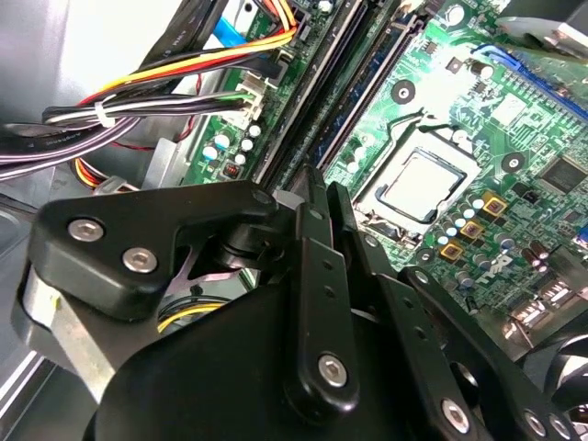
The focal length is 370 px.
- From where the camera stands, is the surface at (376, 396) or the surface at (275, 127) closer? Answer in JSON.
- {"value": "surface at (376, 396)"}
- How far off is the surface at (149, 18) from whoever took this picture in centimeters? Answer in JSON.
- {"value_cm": 18.5}
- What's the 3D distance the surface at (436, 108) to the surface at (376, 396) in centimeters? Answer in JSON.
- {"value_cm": 15.6}
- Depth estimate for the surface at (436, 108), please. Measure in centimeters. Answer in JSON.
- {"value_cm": 18.5}
